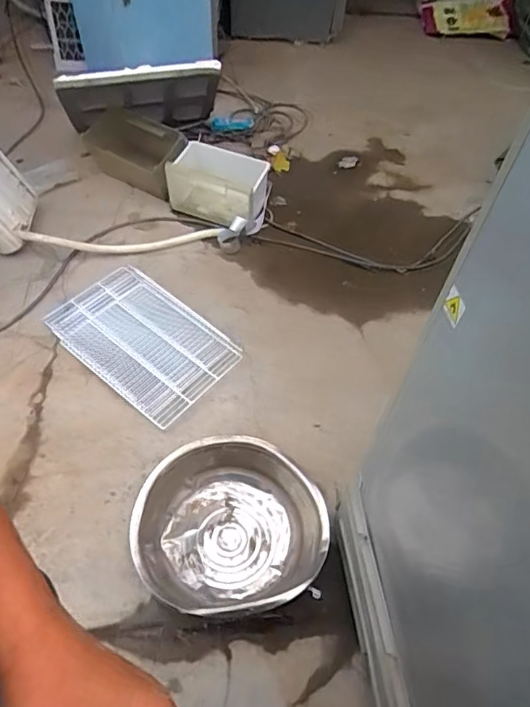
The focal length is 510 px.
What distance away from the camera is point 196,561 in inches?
51.90

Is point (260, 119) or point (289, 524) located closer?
point (289, 524)

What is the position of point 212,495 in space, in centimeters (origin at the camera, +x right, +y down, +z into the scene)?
(-14.5, 39.1, 142.0)

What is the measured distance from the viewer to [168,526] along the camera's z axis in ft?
4.385

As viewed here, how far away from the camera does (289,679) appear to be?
1.194 metres

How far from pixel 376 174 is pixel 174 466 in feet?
5.801

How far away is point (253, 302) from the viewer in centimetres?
189.8

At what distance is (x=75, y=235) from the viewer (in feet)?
6.456

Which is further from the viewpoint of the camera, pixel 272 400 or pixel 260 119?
pixel 260 119

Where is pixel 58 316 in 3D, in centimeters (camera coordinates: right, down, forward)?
(-71.6, -12.7, 178.0)

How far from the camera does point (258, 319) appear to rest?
1861 mm

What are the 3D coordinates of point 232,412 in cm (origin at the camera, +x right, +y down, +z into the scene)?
(-10.0, 18.3, 159.7)

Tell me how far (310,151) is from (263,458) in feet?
6.269

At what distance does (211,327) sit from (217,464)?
1.849ft

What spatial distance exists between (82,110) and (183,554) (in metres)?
2.027

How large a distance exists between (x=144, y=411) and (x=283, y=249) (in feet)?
3.043

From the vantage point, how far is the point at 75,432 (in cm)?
152.4

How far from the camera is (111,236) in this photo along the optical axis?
6.557 ft

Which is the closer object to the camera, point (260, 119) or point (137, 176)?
point (137, 176)

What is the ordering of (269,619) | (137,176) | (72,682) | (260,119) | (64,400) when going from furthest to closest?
(260,119)
(137,176)
(64,400)
(269,619)
(72,682)

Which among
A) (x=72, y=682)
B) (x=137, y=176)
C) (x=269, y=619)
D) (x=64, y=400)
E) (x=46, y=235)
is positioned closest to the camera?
(x=72, y=682)

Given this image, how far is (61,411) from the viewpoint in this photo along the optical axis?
1557 millimetres

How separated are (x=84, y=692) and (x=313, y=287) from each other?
1.811m
